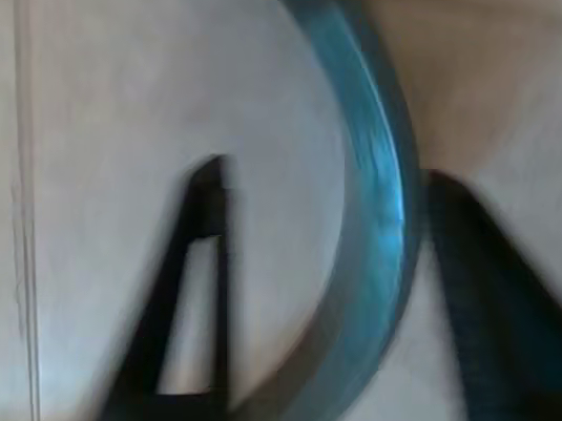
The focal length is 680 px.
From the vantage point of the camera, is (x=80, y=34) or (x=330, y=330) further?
(x=330, y=330)

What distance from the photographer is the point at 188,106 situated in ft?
0.462

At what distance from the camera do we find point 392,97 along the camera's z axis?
0.440 ft

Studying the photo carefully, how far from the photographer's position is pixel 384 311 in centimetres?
16.1

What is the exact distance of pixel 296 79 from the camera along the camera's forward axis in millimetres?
137

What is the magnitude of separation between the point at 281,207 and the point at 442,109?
42 mm

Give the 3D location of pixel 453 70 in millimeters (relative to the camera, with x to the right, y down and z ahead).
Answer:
(36, -29, 141)

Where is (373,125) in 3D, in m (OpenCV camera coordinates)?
(0.019, -0.017, 0.137)

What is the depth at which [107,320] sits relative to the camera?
0.185m

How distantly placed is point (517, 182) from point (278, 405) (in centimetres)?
8.6

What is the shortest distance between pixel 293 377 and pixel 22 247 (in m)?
0.078

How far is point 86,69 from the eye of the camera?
0.438 feet

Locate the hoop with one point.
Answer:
(377, 179)

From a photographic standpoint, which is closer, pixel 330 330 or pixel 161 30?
pixel 161 30

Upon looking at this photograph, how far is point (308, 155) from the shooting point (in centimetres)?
14.9

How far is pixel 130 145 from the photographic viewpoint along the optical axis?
0.147 metres

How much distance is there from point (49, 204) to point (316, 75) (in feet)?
0.228
